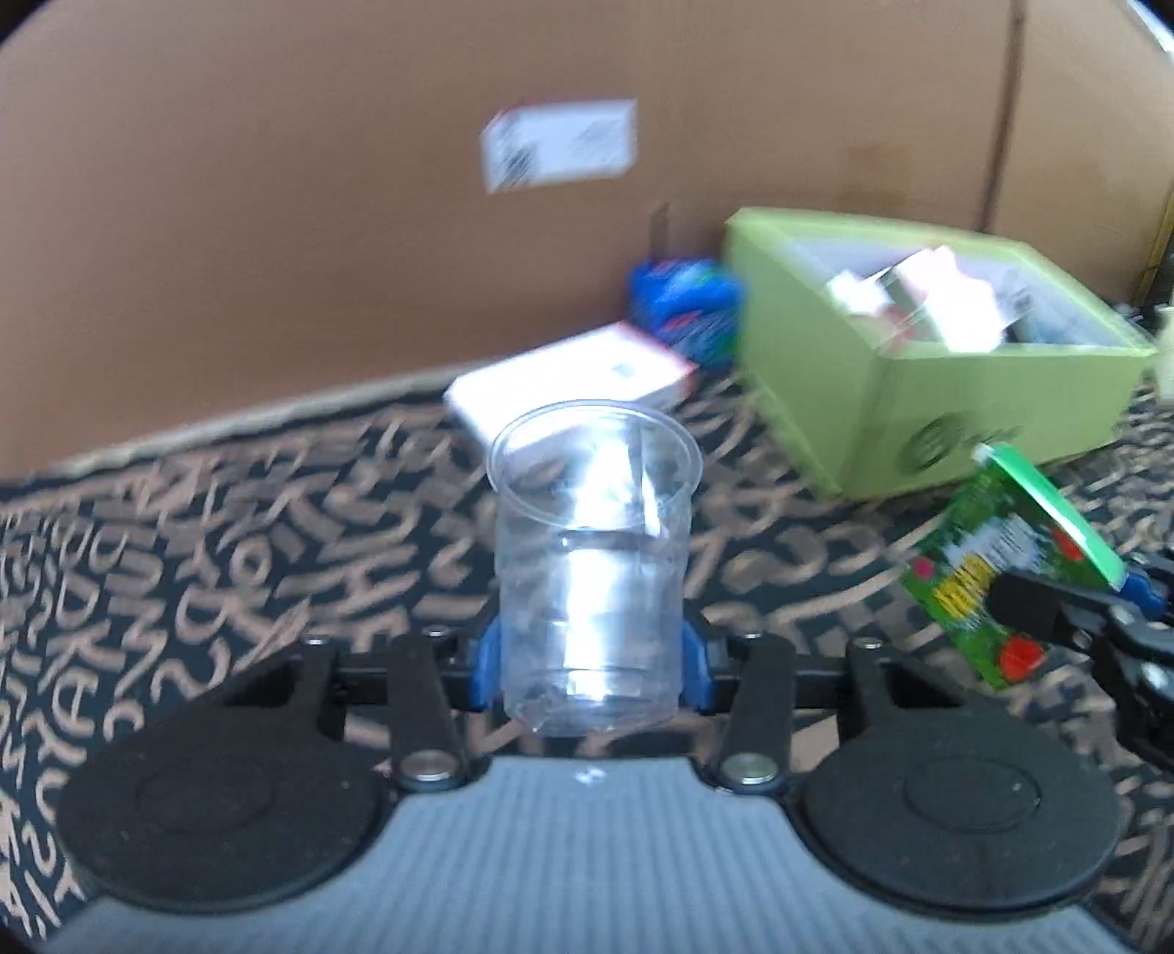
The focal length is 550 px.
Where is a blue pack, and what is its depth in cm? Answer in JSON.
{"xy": [687, 301], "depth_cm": 30.0}
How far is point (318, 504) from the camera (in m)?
0.245
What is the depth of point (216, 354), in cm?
27.8
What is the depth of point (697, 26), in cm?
22.9
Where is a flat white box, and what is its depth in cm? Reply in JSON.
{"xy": [573, 375], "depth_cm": 28.8}
